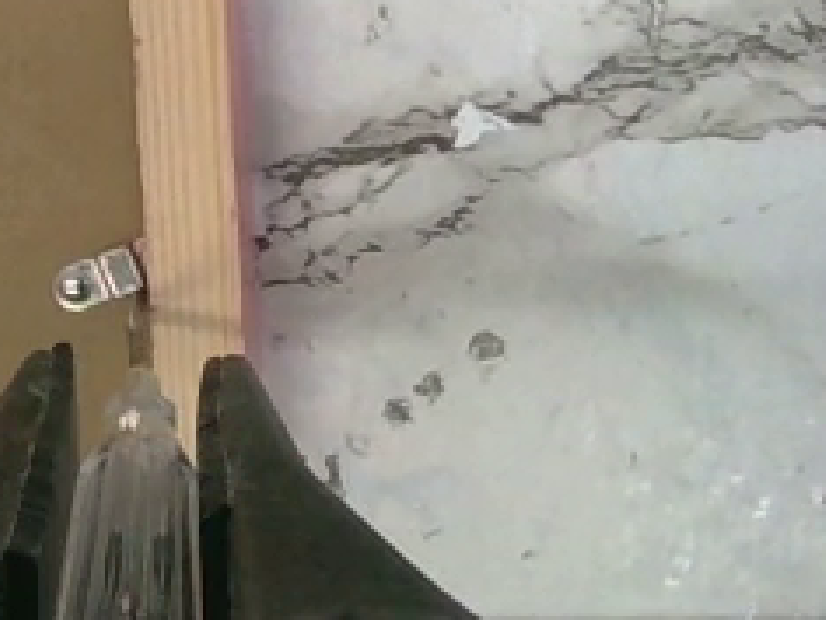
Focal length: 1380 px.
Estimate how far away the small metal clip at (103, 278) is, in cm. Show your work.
True size: about 1.6 cm
Edges: (53, 292), (144, 267)
Apparent size = sqrt((144 - 53)^2 + (292 - 267)^2) = 94 px
Depth = focal length * true size / apparent size = 1380 * 1.6 / 94 = 23.5 cm
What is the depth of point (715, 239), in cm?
22.6
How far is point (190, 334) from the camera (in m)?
0.221
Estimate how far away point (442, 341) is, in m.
0.235
